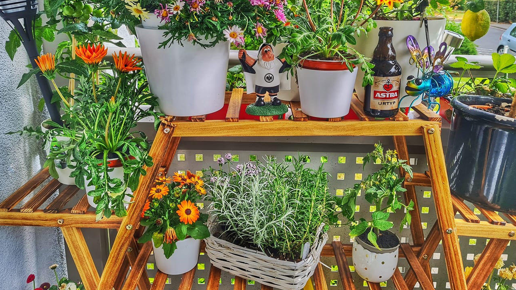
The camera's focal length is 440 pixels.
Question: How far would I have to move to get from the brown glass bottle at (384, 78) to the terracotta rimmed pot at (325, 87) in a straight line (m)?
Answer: 0.111 m

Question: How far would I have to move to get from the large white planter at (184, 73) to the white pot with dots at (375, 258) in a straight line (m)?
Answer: 0.596 m

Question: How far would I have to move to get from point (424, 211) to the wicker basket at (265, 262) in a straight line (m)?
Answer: 0.498 m

